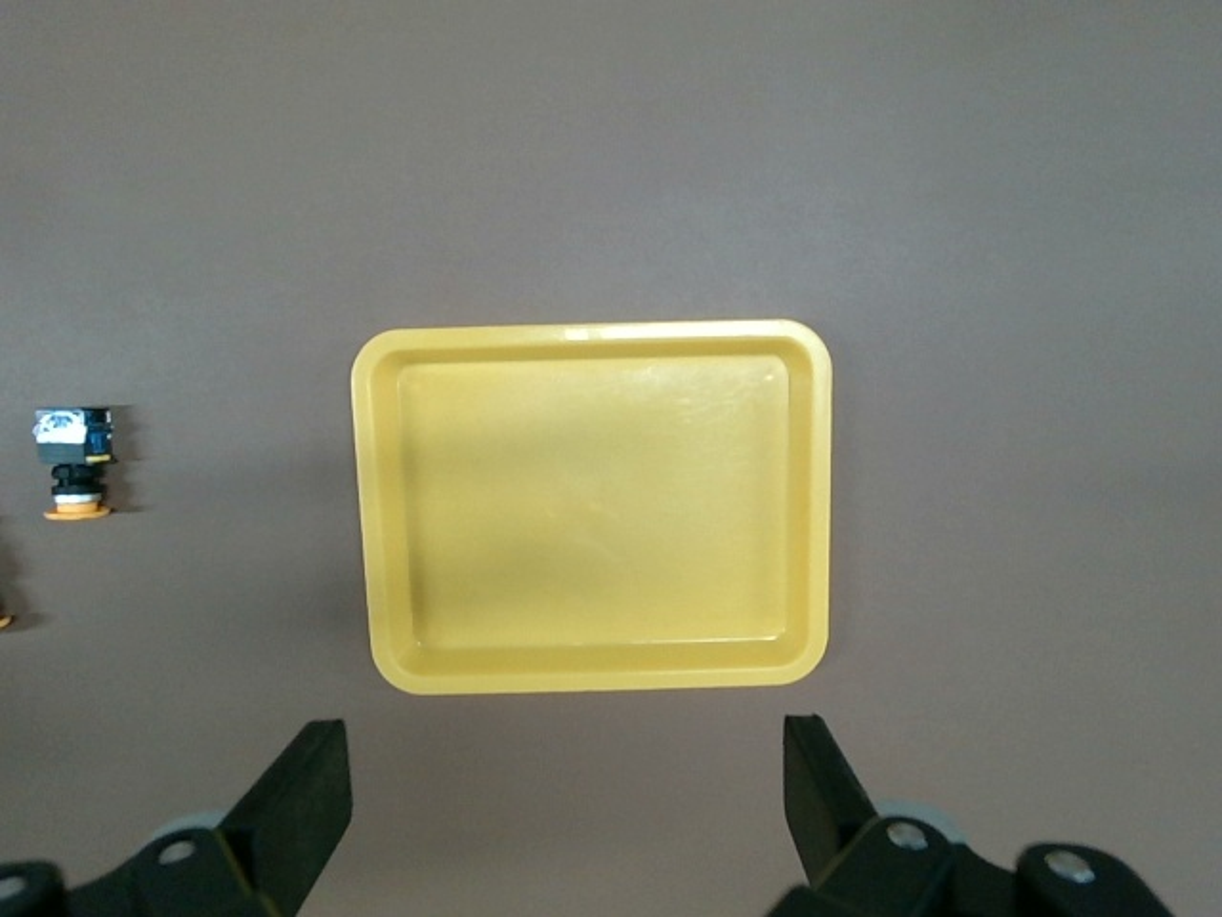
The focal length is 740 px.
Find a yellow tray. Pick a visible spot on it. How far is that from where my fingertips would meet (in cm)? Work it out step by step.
Where the fingertips would meet: pixel (566, 730), depth: about 16.4 cm
Yellow tray: pixel (382, 514), depth: about 52.5 cm
Forward = object depth - fingertip depth = 52.5 - 16.4 = 36.1 cm
Right of the fingertips: about -15.5 cm
Down from the fingertips: about -2.2 cm
Total distance = sqrt(forward^2 + right^2 + down^2) = sqrt(36.1^2 + (-15.5)^2 + (-2.2)^2) = 39.3 cm
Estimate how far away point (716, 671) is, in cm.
53.6
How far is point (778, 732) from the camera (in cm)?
56.7
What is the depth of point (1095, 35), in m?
0.50
